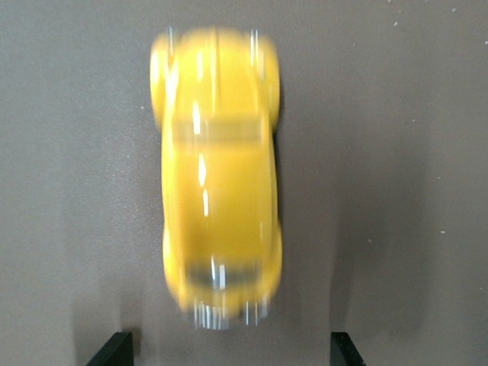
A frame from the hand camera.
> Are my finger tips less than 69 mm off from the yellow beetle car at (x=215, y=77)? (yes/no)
No
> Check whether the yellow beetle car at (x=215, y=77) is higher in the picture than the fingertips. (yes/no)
Yes
